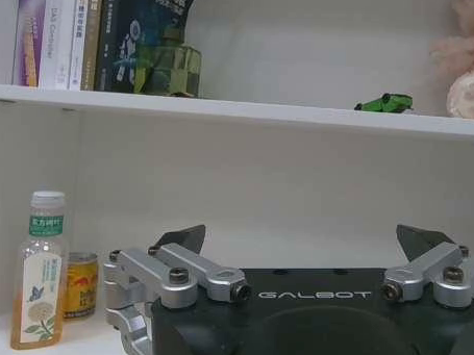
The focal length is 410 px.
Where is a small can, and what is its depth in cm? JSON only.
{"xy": [80, 283], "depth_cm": 62.2}
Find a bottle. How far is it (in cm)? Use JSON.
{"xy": [39, 269], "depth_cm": 53.5}
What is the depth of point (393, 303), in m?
0.133
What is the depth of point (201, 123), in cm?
74.7
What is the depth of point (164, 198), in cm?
75.5
